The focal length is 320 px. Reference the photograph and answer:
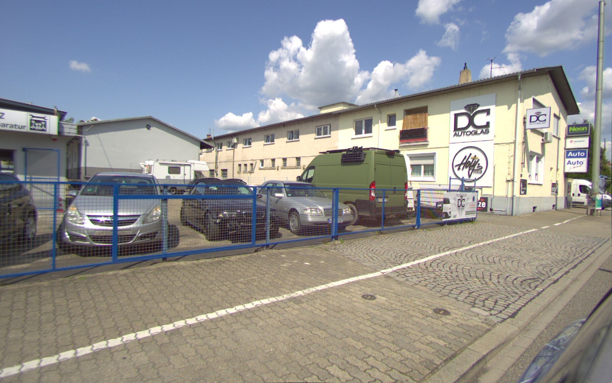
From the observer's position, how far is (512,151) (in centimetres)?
1699

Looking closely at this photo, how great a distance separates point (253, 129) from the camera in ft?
117

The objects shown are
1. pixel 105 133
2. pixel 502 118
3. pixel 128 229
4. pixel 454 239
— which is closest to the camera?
pixel 128 229

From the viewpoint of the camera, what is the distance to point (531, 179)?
17.6 meters

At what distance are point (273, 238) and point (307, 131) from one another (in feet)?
75.4

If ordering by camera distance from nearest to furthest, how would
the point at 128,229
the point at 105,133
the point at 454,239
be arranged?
1. the point at 128,229
2. the point at 454,239
3. the point at 105,133

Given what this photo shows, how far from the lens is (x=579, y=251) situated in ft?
24.6

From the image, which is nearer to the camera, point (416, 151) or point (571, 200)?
point (416, 151)

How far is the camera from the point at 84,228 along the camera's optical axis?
17.0 feet

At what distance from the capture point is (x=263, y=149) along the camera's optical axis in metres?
35.3

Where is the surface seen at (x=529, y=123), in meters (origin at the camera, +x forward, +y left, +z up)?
(16.59, -11.94, 3.27)

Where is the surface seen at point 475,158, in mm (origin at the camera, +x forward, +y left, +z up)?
(18306, -10054, 1657)

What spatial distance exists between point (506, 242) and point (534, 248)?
0.75 m

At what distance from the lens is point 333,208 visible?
764 centimetres

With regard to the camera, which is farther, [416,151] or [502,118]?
[416,151]

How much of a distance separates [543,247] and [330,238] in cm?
531

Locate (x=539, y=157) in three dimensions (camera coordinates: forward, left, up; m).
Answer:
(19.37, -14.55, 1.80)

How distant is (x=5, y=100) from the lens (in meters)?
57.4

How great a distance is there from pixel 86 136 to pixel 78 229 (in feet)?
93.1

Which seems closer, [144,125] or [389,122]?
[389,122]

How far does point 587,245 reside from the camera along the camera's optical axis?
8.53 meters

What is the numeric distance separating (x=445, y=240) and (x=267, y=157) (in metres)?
27.9

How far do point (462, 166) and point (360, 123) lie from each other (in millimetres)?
9104
